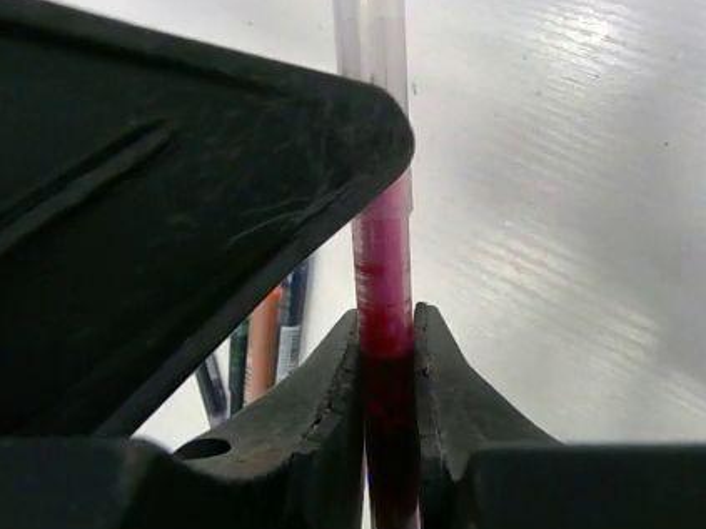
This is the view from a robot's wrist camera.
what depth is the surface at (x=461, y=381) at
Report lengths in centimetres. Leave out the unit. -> 9.8
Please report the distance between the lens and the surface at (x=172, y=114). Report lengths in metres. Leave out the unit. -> 0.082
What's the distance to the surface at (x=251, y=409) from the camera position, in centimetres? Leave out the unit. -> 9.2
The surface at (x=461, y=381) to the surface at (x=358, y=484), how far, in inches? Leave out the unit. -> 1.0
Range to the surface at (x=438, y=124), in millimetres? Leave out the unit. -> 213
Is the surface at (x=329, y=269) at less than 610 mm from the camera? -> Yep
